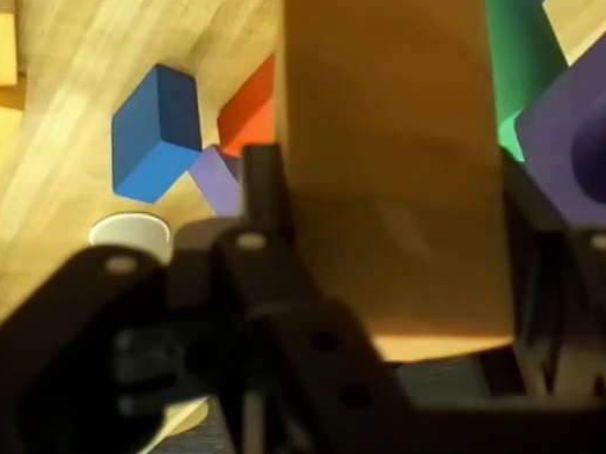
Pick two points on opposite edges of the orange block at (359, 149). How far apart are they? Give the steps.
Real size ≈ 3.9 cm
Endpoints: (281, 158), (495, 135)
Size in pixels = √((495 - 281)² + (158 - 135)²) = 215 px
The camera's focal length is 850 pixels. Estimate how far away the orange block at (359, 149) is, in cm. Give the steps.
Depth = focal length × real size / size in pixels = 850 × 3.9 / 215 = 15.4 cm
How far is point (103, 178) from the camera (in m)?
0.767
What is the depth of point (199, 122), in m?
0.650
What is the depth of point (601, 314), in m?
0.103
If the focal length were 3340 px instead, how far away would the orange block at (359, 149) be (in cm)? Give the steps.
Depth = focal length × real size / size in pixels = 3340 × 3.9 / 215 = 60.6 cm
